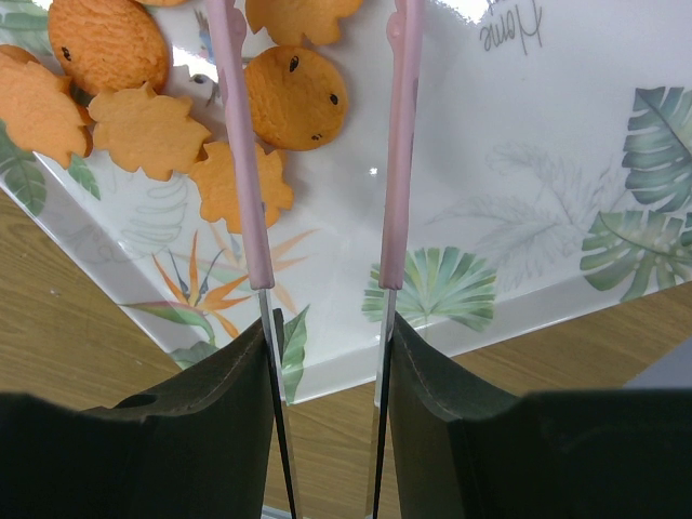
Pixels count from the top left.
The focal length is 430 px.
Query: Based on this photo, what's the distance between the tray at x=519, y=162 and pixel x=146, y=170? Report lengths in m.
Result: 0.159
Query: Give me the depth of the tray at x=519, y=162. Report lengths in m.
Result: 0.183
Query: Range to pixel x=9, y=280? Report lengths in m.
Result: 0.235
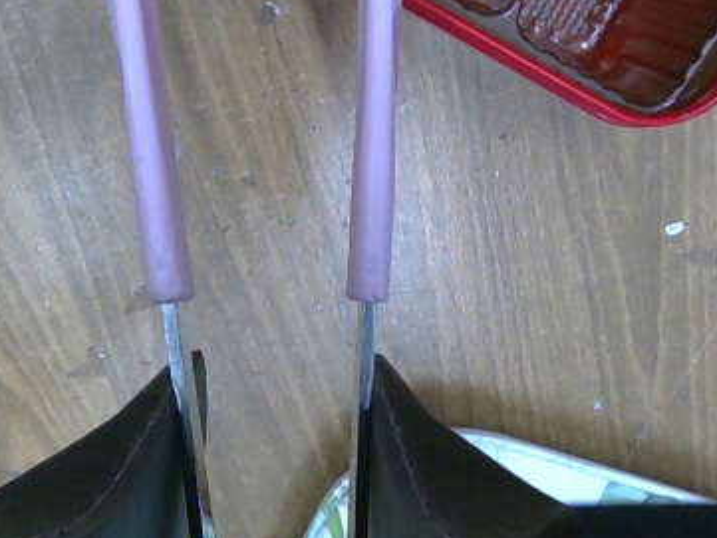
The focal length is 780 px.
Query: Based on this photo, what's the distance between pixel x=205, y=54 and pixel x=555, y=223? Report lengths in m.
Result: 0.115
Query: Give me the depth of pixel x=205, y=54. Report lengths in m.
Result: 0.211
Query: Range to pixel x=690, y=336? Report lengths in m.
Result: 0.263
